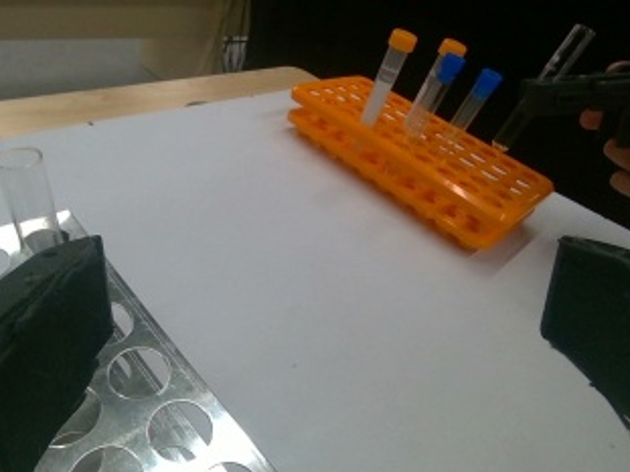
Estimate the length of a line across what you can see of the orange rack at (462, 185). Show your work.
Physical size ≈ 24.0 cm
Opposite edges: (296, 87), (519, 220)
Size in pixels = √((519 − 296)² + (220 − 87)²) = 260 px
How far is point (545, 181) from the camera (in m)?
0.40
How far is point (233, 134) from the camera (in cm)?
43.5
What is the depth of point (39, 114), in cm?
41.7
